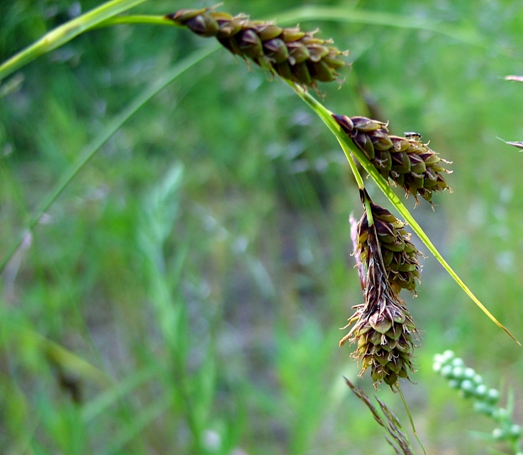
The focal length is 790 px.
How long does the green spikelet at pixel (269, 45) measure from end to end? Tell me briefly.
=> Around 2.1 cm long.
I need the width of the green spikelet at pixel (269, 45). Tell me briefly.
=> About 0.5 cm across.
Quick one: depth of the green spikelet at pixel (269, 45)? Tell me briefly.
=> That's 9.2 cm.
